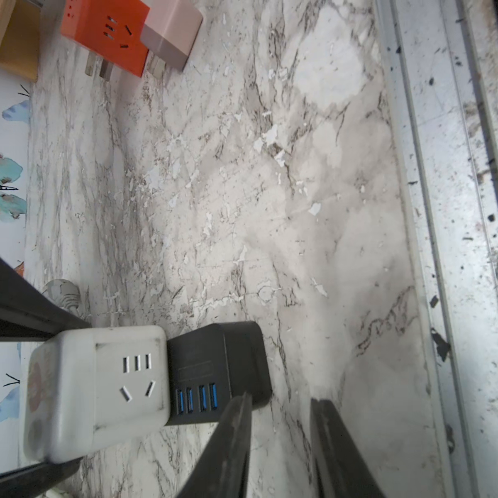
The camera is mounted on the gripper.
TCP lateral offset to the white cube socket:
Left 92mm
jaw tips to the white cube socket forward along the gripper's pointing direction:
38mm
